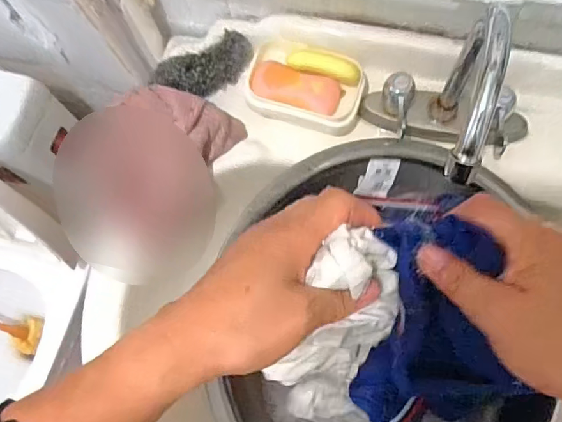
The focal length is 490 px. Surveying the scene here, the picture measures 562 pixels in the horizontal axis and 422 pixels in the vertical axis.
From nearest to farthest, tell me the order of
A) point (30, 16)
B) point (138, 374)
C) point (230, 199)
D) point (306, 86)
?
1. point (138, 374)
2. point (306, 86)
3. point (230, 199)
4. point (30, 16)

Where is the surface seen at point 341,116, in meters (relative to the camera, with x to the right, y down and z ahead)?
(0.066, -0.098, 0.528)

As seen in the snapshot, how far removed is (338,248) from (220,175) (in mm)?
314

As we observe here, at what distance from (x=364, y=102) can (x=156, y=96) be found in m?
0.22

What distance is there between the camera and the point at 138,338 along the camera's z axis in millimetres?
242

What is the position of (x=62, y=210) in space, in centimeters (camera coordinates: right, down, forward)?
(-35.5, 0.2, 83.5)

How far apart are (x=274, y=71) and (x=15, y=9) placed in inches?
15.96

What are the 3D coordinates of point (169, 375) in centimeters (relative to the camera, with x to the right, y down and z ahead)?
(-5.3, 8.0, 23.4)

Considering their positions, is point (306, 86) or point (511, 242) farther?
point (306, 86)

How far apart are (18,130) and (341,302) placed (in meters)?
0.66

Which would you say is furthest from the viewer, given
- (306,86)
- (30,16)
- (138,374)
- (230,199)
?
(30,16)

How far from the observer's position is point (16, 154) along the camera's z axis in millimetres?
765

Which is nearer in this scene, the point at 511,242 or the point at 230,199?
the point at 511,242

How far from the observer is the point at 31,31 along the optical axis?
29.10 inches

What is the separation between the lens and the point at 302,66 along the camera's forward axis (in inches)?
20.66

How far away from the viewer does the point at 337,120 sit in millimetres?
527

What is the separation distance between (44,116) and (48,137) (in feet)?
0.11

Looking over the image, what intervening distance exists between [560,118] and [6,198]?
29.45 inches

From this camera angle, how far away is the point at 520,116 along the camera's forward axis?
0.53m

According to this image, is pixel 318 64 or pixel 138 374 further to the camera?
pixel 318 64

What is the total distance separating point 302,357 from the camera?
0.969 ft

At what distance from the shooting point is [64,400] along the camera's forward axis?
227 mm

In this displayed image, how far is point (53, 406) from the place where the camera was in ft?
0.74
